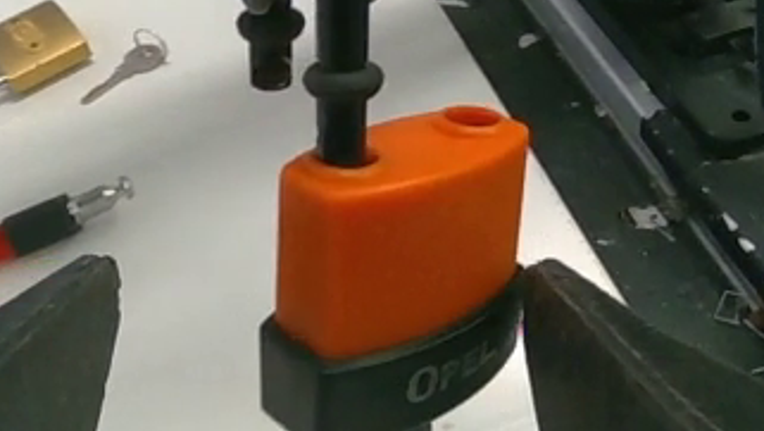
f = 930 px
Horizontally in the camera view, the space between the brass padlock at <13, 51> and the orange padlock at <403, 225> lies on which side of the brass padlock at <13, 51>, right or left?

right

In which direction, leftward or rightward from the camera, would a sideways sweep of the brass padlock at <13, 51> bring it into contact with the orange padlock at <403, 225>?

rightward

